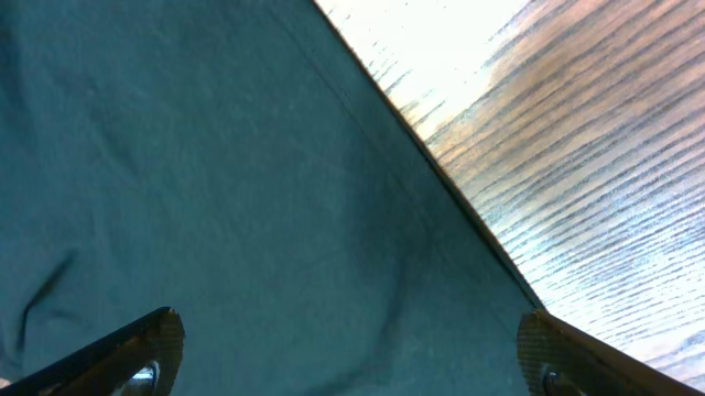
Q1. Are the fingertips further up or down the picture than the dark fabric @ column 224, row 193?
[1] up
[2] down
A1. 2

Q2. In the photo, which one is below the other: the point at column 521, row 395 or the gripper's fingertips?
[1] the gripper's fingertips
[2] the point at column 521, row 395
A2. 2

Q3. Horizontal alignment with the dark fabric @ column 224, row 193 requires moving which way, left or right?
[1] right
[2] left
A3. 2

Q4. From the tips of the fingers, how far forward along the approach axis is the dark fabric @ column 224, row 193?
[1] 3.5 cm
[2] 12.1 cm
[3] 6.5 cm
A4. 2

